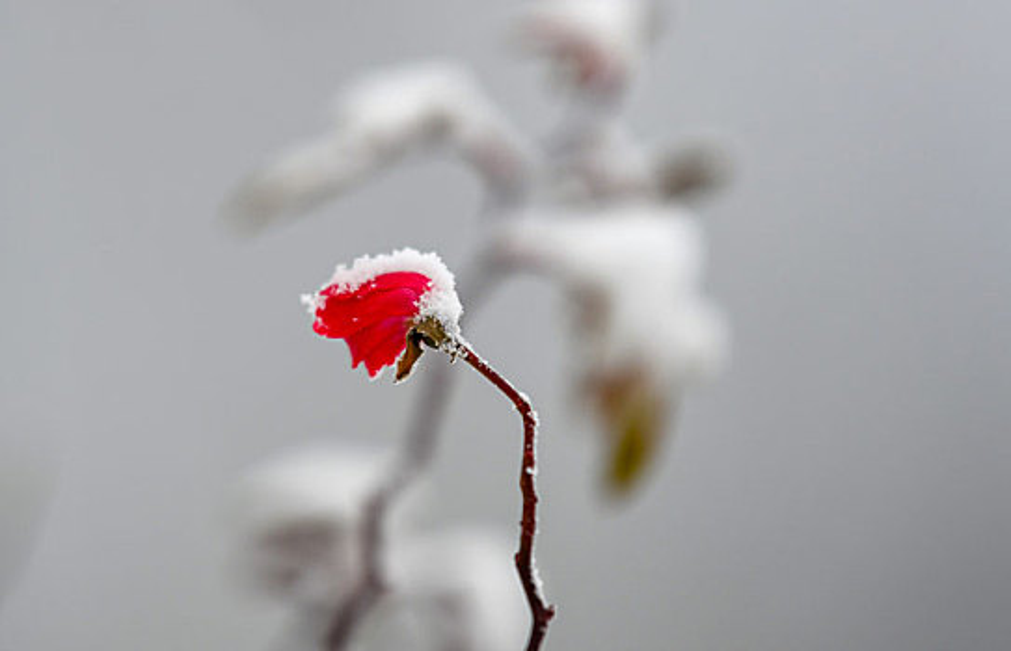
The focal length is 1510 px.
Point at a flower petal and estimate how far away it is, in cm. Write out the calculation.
Position in the image: (362, 311)
Edges: (313, 324), (417, 298)
Apparent span = √((417 - 313)² + (324 - 298)²) = 107 px
Physical span ≈ 1.8 cm
Distance from the camera = focal length × physical span / apparent span = 1510 × 1.8 / 107 = 25.4 cm
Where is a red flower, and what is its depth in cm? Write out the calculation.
Position in the image: (388, 309)
Edges: (313, 324), (455, 296)
Apparent span = √((455 - 313)² + (324 - 296)²) = 145 px
Physical span ≈ 2.4 cm
Distance from the camera = focal length × physical span / apparent span = 1510 × 2.4 / 145 = 25.0 cm
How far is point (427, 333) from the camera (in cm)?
23.9
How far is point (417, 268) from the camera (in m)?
0.25
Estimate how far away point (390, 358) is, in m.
0.24
